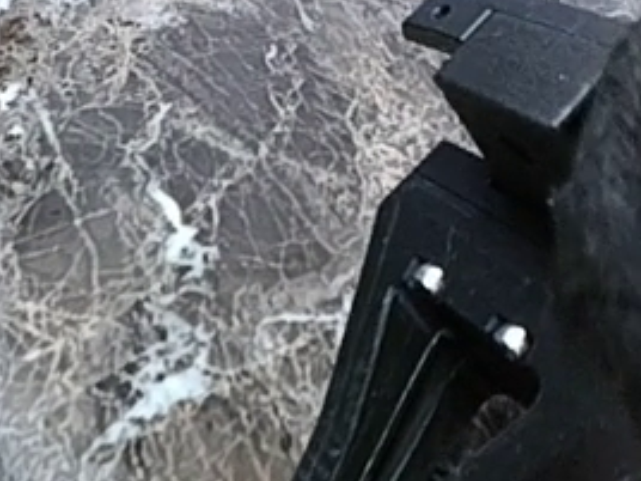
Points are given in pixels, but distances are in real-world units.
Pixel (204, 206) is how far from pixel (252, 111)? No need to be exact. Best guess: 4cm.
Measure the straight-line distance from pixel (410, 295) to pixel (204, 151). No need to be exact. They're about 10cm apart.
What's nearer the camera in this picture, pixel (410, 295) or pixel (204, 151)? Pixel (410, 295) is closer.
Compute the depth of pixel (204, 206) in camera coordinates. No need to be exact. Looks like 21cm.
